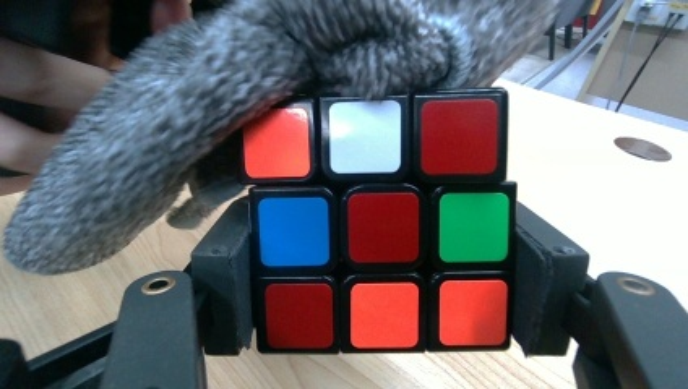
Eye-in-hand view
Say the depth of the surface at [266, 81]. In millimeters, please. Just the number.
88
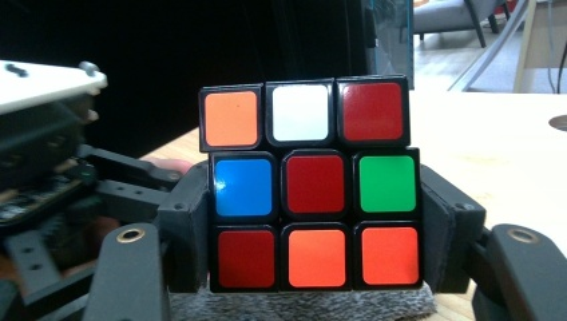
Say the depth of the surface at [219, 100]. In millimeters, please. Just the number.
88
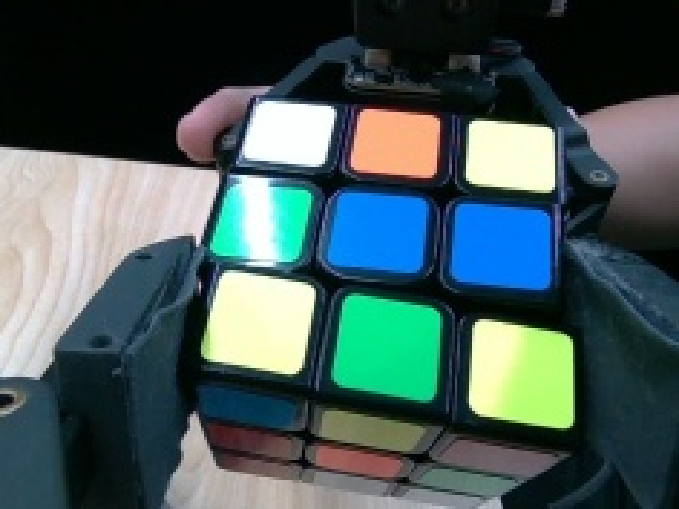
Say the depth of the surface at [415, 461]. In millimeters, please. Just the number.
96
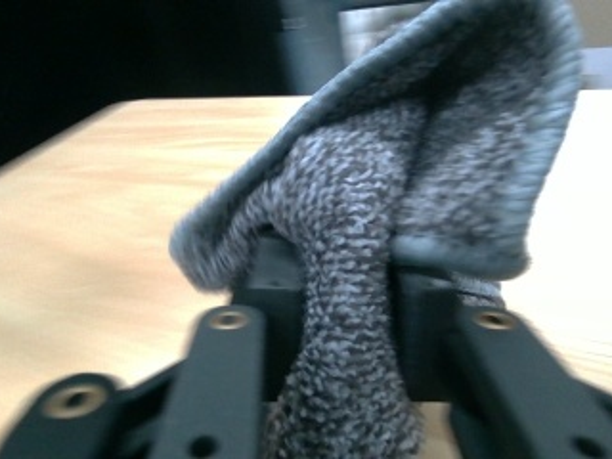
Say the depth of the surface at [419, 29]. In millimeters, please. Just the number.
78
